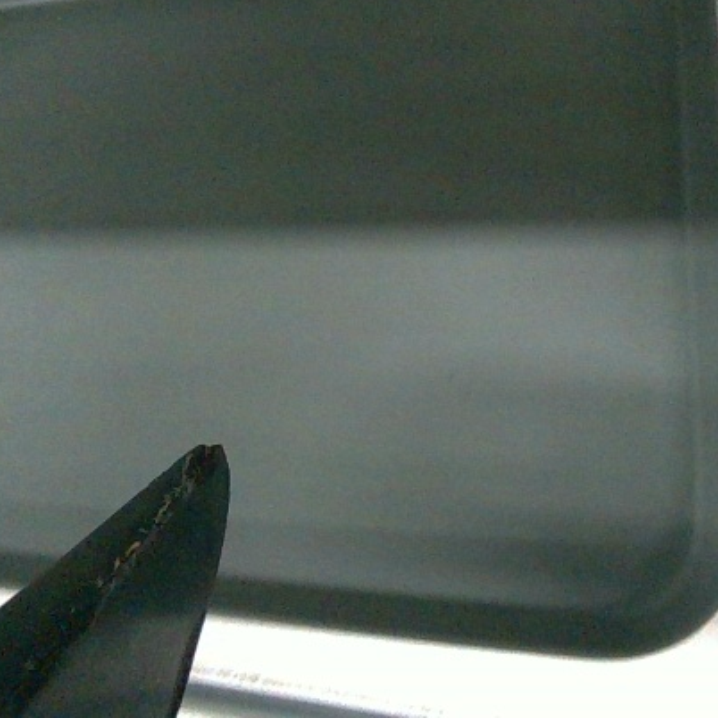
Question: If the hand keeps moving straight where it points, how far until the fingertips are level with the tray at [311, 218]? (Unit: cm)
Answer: About 13.0 centimeters, forward only.

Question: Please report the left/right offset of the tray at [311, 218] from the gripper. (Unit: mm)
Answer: Maybe 53 millimeters left.

